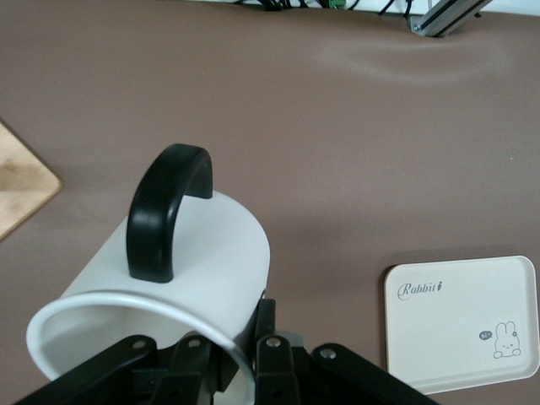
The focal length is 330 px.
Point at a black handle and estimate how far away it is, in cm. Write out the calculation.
Position in the image: (180, 172)
Edges: (133, 277), (196, 147)
Apparent size = sqrt((196 - 133)^2 + (277 - 147)^2) = 144 px
True size: about 5.6 cm
Distance = focal length * true size / apparent size = 330 * 5.6 / 144 = 12.8 cm
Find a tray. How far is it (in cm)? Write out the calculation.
Position in the image: (461, 316)
Edges: (457, 261), (466, 387)
Apparent size = sqrt((466 - 457)^2 + (387 - 261)^2) = 126 px
True size: about 22.2 cm
Distance = focal length * true size / apparent size = 330 * 22.2 / 126 = 58.1 cm
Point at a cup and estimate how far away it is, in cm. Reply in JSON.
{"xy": [180, 269], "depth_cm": 13.2}
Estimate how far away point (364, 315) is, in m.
0.54
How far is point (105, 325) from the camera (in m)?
0.16
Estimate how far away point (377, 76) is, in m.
0.56
